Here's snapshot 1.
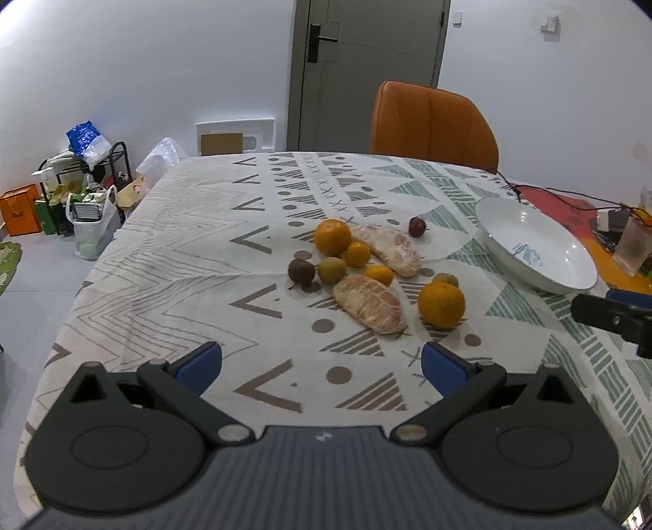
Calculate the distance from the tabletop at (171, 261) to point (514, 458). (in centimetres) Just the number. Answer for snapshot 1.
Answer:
31.8
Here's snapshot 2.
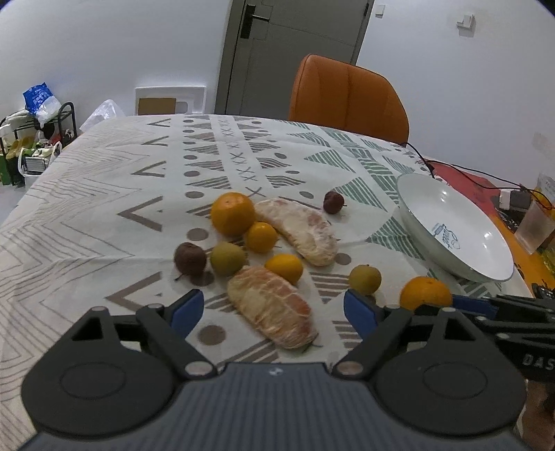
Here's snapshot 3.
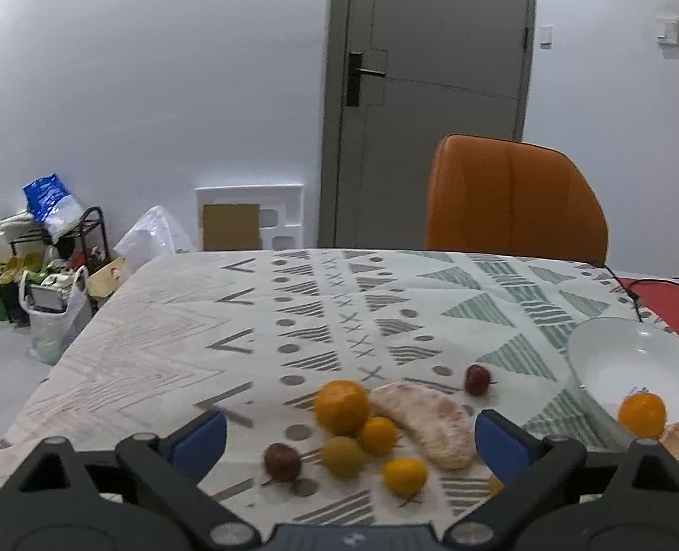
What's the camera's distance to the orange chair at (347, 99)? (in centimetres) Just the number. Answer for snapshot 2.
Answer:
75.7
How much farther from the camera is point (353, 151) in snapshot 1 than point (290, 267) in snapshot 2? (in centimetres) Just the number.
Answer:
159.0
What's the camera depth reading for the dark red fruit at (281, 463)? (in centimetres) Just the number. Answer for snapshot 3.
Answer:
22.6
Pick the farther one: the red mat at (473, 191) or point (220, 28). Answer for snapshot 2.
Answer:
point (220, 28)
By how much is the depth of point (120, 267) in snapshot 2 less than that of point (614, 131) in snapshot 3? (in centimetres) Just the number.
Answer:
91.0
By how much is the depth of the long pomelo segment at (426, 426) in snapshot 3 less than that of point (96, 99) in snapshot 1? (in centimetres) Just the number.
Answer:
94.4
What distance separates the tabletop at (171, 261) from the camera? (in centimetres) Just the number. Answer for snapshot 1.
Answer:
28.9
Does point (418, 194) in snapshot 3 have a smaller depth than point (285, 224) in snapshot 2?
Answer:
no
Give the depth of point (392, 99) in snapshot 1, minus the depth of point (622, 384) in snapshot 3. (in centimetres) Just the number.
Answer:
42.0
